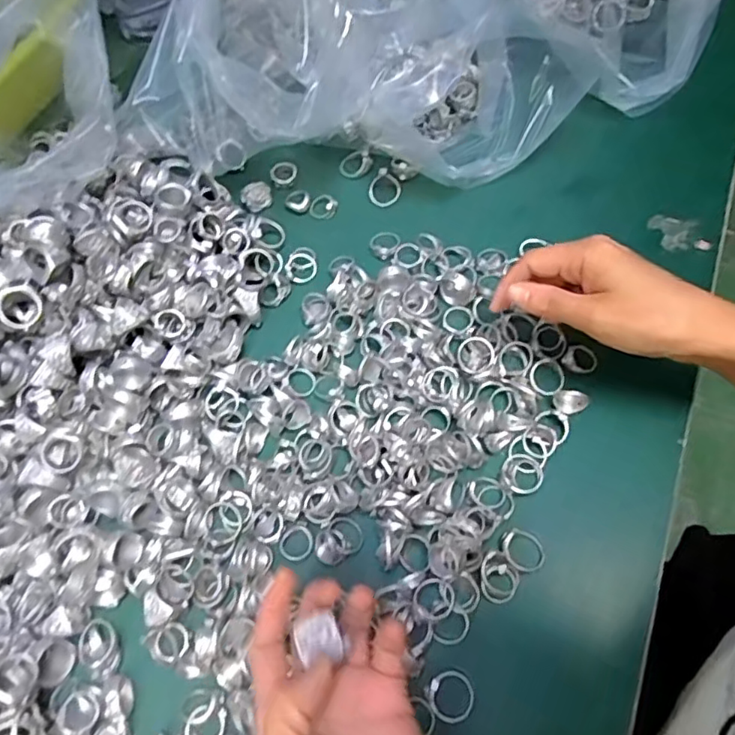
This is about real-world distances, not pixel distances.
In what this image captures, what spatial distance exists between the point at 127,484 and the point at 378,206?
281mm

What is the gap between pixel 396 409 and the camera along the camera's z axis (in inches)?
15.30

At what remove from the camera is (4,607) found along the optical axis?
1.144 feet

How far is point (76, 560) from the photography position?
1.157 ft

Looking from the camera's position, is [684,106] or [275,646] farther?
[684,106]

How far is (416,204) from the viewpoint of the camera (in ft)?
1.559

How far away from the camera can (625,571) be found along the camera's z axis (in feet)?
1.305

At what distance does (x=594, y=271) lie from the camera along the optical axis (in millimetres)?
325

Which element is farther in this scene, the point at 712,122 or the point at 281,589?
the point at 712,122

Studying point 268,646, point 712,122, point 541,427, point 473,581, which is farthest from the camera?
point 712,122

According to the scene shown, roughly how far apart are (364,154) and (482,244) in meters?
0.124

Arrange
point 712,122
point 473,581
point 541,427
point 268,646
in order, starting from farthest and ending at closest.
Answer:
point 712,122
point 541,427
point 473,581
point 268,646

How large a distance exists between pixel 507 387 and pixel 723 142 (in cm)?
27.9

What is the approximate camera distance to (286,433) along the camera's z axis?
0.396 meters

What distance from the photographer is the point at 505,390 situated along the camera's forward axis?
389 millimetres

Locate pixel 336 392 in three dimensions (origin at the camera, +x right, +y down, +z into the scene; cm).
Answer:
(-2.1, 1.7, 40.0)

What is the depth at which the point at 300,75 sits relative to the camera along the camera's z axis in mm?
476

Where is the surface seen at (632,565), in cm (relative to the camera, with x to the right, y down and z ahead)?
(18.0, 13.4, 39.8)

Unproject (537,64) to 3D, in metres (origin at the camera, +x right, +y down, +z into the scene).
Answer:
(0.138, -0.246, 0.472)

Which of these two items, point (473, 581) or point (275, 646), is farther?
point (473, 581)

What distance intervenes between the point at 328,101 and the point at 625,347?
0.306 meters

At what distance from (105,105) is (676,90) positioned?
44.5cm

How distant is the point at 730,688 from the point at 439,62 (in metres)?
0.493
